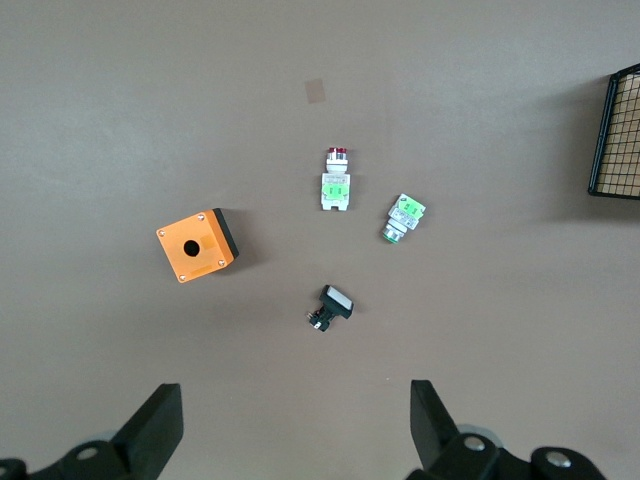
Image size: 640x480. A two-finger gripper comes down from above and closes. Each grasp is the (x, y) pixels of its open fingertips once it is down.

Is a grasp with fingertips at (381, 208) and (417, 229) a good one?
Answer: Yes

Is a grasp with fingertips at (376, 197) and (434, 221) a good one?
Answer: Yes

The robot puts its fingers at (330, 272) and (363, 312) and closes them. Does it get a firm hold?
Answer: No

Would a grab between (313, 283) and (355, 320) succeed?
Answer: Yes

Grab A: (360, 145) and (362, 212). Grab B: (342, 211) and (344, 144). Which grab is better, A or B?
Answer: B

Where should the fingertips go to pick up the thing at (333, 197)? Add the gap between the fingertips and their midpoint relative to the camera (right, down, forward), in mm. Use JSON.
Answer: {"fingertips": [[315, 178], [356, 179]], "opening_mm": 56, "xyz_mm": [18, -89, 528]}

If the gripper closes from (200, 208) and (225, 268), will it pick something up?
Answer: Yes

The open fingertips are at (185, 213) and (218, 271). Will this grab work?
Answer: Yes

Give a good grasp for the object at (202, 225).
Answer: [[184, 214], [218, 271]]

